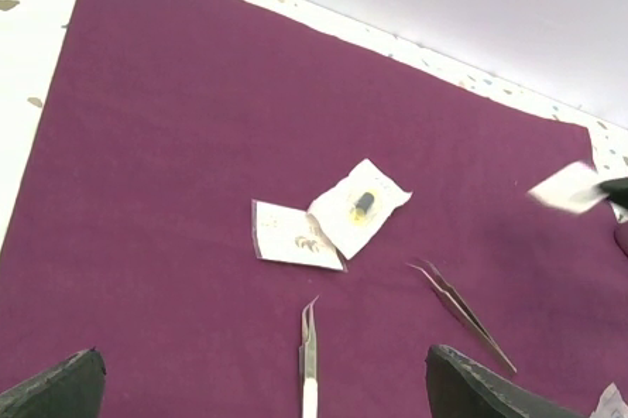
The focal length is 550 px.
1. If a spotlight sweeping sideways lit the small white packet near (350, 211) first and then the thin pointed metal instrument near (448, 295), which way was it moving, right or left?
right
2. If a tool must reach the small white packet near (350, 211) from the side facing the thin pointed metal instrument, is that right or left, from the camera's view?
right
